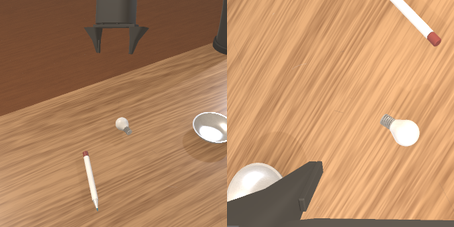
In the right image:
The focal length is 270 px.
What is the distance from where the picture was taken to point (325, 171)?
0.341 meters

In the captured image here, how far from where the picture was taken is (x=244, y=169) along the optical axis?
371 mm

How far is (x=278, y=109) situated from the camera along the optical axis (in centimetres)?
39.0

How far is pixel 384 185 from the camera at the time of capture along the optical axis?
302mm

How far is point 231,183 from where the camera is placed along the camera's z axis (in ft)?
1.234

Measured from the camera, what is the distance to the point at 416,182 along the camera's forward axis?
0.284 metres

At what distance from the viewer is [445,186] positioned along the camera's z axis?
10.56 inches

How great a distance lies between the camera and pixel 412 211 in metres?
0.282

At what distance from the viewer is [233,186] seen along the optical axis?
378 millimetres
